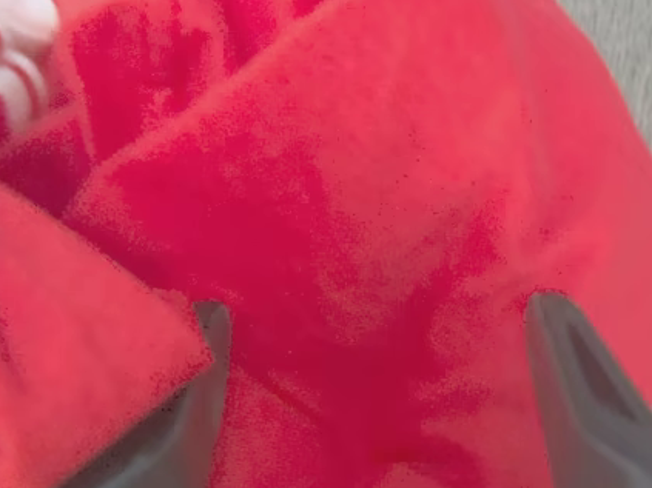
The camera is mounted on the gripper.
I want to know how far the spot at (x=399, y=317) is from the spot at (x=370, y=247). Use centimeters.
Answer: 1.2 centimeters.
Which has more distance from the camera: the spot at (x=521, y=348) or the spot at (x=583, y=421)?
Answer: The spot at (x=521, y=348).
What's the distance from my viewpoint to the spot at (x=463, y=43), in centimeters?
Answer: 11.1 centimeters.
